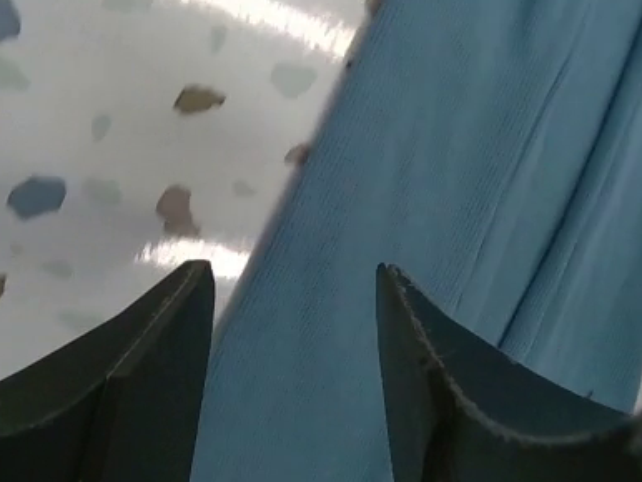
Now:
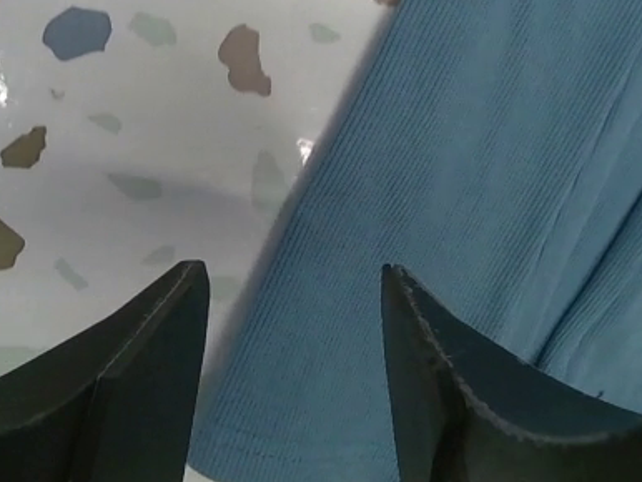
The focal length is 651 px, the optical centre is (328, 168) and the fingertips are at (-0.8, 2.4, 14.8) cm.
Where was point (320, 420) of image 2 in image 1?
out of view
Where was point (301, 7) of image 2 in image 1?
[225, 168]
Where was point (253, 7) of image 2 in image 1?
[185, 170]
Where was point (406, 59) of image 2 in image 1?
[313, 206]
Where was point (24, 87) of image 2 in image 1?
out of view
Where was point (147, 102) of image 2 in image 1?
[94, 250]
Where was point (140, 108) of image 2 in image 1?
[88, 256]
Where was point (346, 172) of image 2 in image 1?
[267, 300]
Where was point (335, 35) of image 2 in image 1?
[253, 190]
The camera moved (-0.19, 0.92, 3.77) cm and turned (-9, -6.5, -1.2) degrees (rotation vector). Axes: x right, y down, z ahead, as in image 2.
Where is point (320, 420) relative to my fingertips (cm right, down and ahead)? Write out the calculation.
Same point in image 1: out of view, so can't triangulate
Depth ≈ 20.9 cm
Right of the camera = (x − centre x) × depth ÷ focal length = (320 − 328) × 20.9 ÷ 651 = -0.3 cm
Down from the camera = (y − centre y) × depth ÷ focal length = (420 − 168) × 20.9 ÷ 651 = 8.1 cm
From the fingertips = (right, down, depth) − fingertips = (-0.3, 8.1, 20.9) − (-0.8, 2.4, 14.8) = (0.5, 5.7, 6.1) cm
Would the fingertips close on that exact spot? no
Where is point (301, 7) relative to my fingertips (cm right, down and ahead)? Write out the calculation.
Same point in image 1: (225, 168)
Lens distortion: small
With the camera's turn undone = (225, 168) rotated by (9, 6.5, 1.2) degrees = (300, 64)
Shift in y = 64 − 7 = 57 px
Pixels from centre = 64 − 168 = -104 px
Depth = (focal length × move down − pixels from centre × move ahead) ÷ shift = (651 × 0.92 − (-104) × 3.77) ÷ 57 = (598.92 − (-392.08)) ÷ 57 = 991 ÷ 57 = 17.4 cm
Right of the camera = (x − centre x) × depth ÷ focal length = (301 − 328) × 17.4 ÷ 651 = -0.7 cm
Down from the camera = (y − centre y) × depth ÷ focal length = (7 − 168) × 17.4 ÷ 651 = -4.3 cm
From the fingertips = (right, down, depth) − fingertips = (-0.7, -4.3, 17.4) − (-0.8, 2.4, 14.8) = (0.1, -6.7, 2.6) cm
Would the fingertips close on that exact spot? no
